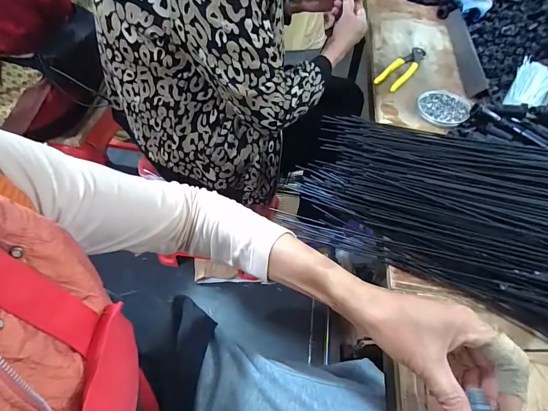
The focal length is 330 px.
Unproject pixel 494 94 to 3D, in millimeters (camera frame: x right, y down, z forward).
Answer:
(403, -204, 605)

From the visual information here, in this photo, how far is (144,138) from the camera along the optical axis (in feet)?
2.385

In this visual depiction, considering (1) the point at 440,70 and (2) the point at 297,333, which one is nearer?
(1) the point at 440,70

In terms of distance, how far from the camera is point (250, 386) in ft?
1.319

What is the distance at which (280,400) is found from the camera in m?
0.390

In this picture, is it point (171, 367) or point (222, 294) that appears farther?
point (222, 294)

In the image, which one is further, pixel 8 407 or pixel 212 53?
pixel 212 53

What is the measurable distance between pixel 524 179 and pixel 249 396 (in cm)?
44.6

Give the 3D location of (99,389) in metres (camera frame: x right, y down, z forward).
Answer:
(-0.123, 0.130, 0.234)

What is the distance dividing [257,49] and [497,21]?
0.580m

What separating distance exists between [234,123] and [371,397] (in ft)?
1.735

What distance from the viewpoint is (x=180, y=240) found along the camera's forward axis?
0.402m

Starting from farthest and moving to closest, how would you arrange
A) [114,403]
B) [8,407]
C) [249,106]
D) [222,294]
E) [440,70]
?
[222,294] → [440,70] → [249,106] → [114,403] → [8,407]

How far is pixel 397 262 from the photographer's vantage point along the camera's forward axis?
421 millimetres

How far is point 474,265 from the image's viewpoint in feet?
1.265

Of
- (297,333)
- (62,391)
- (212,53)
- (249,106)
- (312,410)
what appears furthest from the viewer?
(297,333)

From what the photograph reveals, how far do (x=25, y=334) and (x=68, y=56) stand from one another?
0.776 metres

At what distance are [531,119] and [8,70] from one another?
1029mm

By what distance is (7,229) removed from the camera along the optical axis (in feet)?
0.643

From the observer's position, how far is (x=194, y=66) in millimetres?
588

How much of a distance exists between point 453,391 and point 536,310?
0.187 m

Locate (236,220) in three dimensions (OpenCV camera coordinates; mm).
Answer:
(-43, 17, 372)

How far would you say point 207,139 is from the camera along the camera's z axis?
683 millimetres
